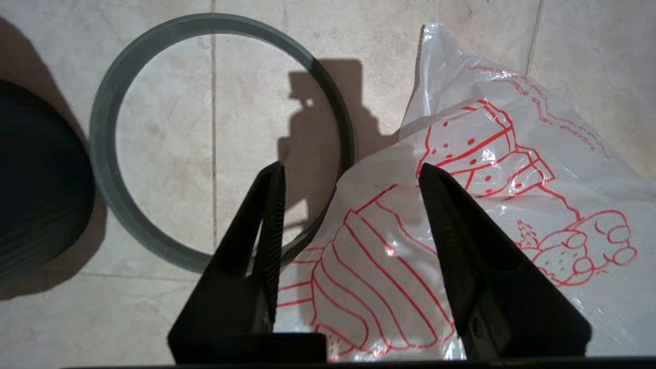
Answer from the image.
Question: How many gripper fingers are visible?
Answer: Two

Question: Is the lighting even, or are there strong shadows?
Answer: The lighting is uneven, with strong dark shadows cast on the floor.

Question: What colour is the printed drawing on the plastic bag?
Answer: Red

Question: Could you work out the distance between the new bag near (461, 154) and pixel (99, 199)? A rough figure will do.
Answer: 14 in

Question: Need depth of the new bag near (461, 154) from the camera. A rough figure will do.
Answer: 9 in

